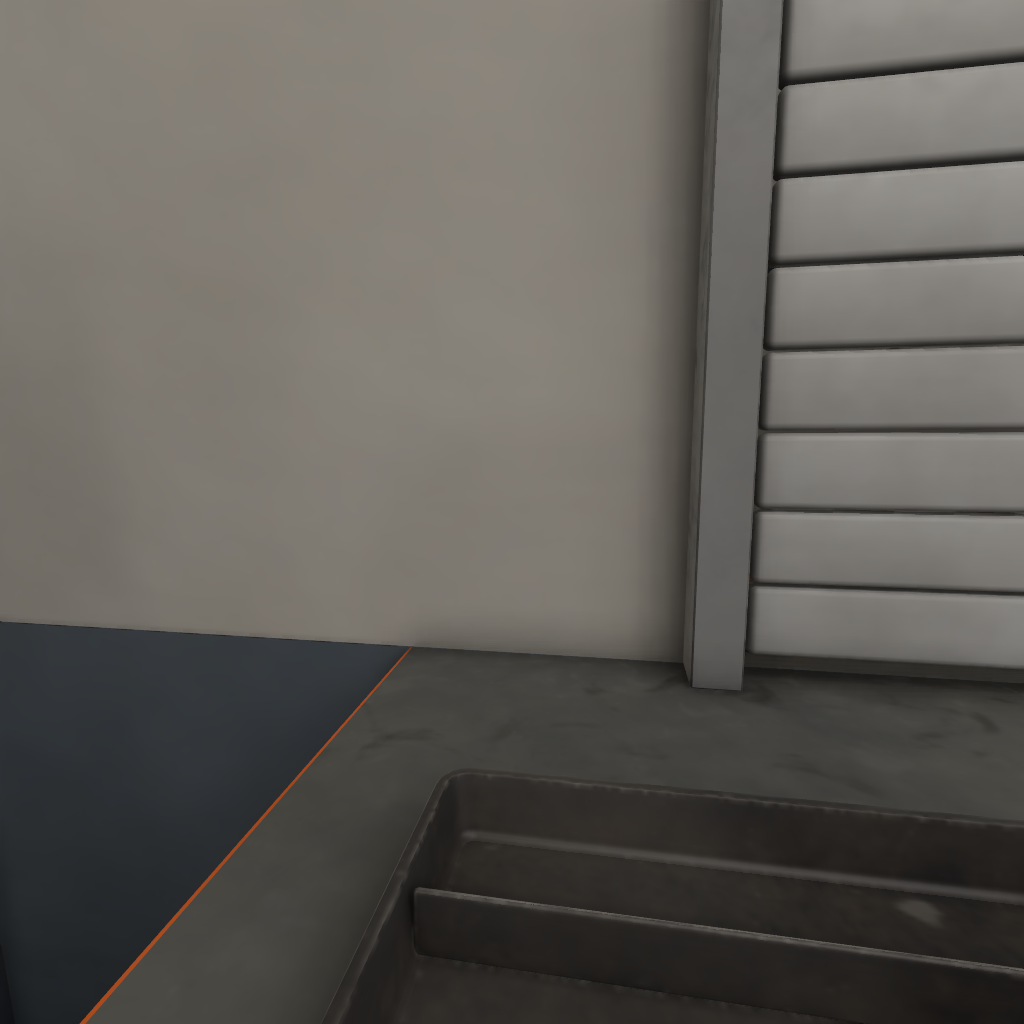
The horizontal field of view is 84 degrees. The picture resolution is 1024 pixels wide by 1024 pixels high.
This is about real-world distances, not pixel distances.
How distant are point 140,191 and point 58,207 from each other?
0.090 meters

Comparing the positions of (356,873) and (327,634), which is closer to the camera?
(356,873)

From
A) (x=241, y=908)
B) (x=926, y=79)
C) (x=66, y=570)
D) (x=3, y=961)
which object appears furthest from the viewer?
(x=3, y=961)

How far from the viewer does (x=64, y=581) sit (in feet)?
1.988

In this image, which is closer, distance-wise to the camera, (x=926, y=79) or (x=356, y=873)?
(x=356, y=873)

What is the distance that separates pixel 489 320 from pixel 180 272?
11.64 inches

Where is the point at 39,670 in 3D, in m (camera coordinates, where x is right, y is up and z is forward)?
(-0.518, -0.174, 0.627)

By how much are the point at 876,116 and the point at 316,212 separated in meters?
0.432

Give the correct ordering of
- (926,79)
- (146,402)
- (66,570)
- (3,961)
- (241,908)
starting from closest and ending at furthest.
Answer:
(241,908) < (926,79) < (146,402) < (66,570) < (3,961)

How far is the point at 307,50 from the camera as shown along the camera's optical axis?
1.567ft

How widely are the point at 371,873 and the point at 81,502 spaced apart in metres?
0.521

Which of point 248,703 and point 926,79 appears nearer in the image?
point 926,79

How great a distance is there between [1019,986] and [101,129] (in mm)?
810

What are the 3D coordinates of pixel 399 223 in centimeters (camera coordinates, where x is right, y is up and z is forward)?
(-9.6, 24.6, 48.7)

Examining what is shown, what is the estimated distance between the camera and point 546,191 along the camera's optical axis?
464 millimetres

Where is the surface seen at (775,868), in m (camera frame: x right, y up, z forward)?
(0.124, -0.168, 0.269)

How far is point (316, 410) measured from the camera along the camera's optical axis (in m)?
0.527

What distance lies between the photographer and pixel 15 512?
1.976 feet

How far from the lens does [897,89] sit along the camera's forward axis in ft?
1.258

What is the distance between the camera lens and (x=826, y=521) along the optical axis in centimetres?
43.5

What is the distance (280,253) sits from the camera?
0.509 metres

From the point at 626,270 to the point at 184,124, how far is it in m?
0.412

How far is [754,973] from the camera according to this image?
0.672 ft
